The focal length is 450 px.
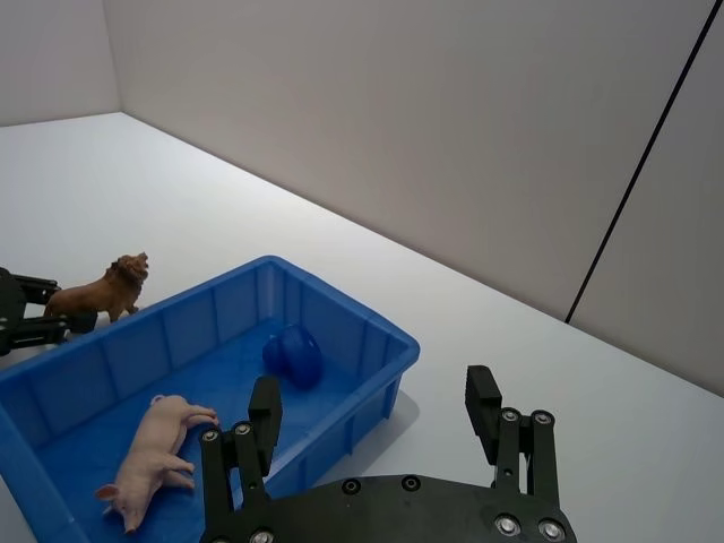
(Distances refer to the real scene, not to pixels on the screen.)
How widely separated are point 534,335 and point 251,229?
14.99 inches

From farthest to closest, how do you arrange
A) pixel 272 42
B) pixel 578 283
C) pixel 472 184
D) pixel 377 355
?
pixel 272 42 → pixel 472 184 → pixel 578 283 → pixel 377 355

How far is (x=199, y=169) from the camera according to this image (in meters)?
0.742

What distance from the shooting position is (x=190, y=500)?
0.293 metres

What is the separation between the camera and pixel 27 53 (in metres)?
0.792

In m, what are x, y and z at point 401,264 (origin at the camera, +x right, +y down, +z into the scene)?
(0.053, -0.010, 0.572)

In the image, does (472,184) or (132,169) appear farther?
(132,169)

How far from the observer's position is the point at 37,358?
291 mm

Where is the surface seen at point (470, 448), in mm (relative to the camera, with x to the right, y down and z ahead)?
(88, 140, 353)

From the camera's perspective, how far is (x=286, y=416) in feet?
1.174

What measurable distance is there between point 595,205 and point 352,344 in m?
0.285

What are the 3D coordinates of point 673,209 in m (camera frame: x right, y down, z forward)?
(0.291, -0.058, 0.409)

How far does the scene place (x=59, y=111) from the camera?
2.859 ft

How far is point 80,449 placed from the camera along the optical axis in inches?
12.29

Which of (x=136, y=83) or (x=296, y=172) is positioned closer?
(x=296, y=172)

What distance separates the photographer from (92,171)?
0.701 meters

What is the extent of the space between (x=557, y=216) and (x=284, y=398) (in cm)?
33.9

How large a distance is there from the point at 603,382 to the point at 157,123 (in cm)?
90.7

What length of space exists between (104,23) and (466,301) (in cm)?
87.0

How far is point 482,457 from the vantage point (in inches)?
13.68

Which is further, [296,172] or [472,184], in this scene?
[296,172]

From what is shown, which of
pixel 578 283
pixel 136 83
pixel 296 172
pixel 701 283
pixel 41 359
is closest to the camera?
pixel 41 359

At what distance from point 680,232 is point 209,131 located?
2.379 feet
